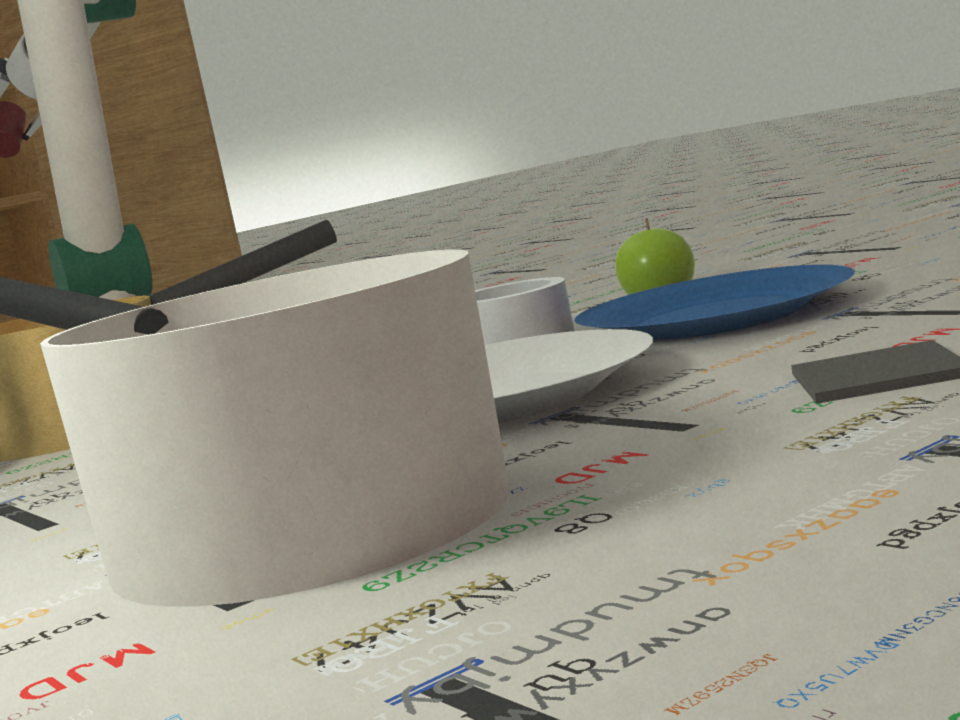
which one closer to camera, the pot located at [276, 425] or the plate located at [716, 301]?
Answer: pot
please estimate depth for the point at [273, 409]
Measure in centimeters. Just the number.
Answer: 52.5
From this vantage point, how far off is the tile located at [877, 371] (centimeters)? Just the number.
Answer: 69.5
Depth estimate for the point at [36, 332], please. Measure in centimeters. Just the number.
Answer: 98.2
